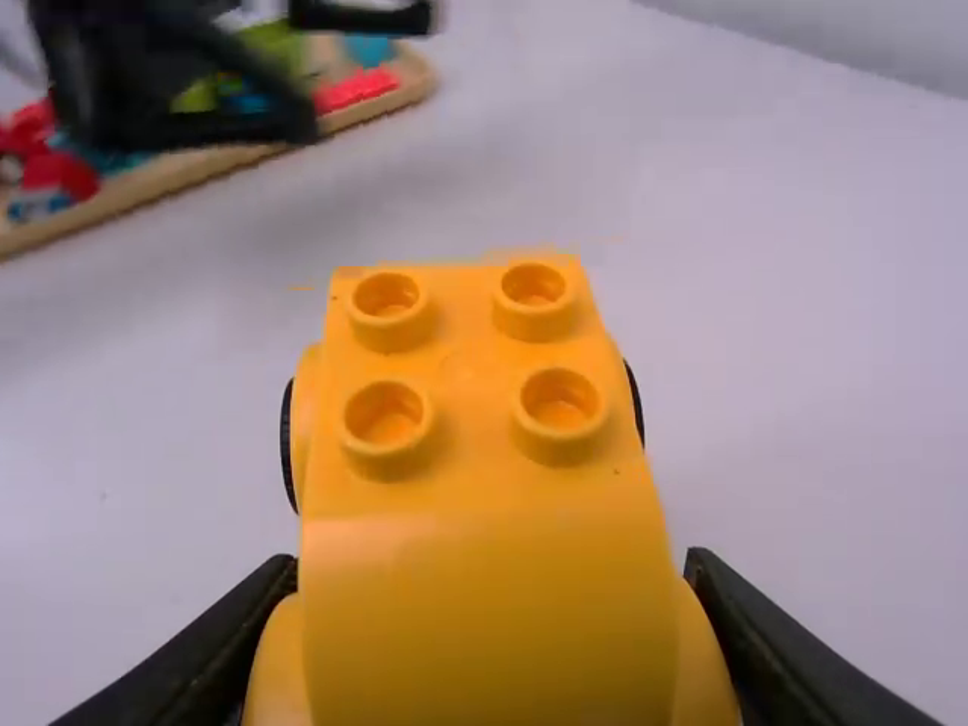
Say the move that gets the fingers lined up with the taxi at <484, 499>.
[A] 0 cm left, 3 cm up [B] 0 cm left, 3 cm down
A
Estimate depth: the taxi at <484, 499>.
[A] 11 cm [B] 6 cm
B
